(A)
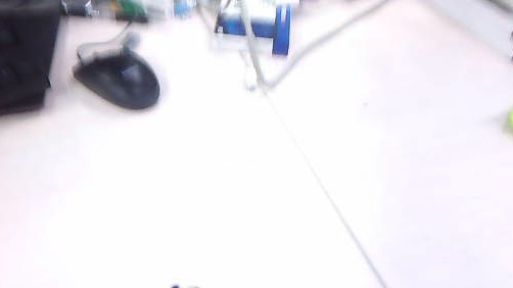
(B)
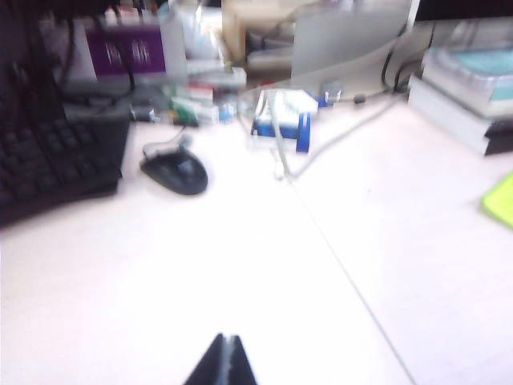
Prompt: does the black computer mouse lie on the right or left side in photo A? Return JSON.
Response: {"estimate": "left"}

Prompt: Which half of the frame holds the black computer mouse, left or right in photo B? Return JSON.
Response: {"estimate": "left"}

